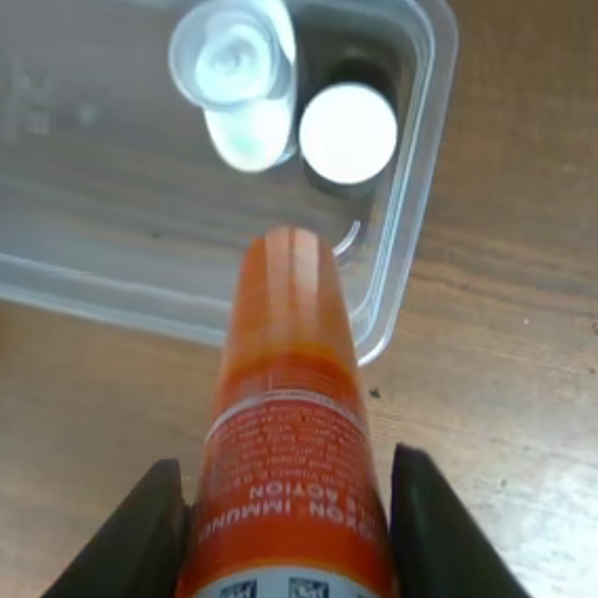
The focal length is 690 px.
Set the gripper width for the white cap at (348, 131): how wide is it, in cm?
3.1 cm.

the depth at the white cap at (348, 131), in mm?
215 mm.

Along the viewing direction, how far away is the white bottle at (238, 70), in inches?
7.3 in.

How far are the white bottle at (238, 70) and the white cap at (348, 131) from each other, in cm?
4.7 cm.

